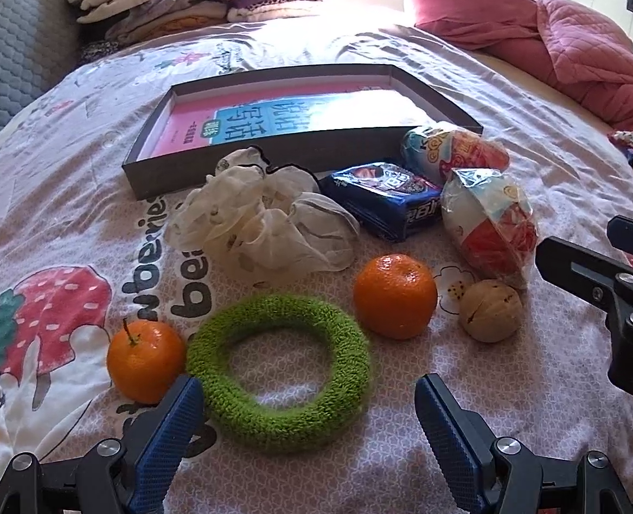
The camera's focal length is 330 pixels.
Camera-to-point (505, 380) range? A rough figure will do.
0.13 m
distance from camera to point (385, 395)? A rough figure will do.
0.13 m
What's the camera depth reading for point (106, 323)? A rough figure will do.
0.15 m
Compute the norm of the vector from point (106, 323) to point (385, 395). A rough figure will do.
0.15 m
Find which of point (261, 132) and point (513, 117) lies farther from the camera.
point (513, 117)
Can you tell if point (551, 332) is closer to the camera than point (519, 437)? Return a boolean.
false
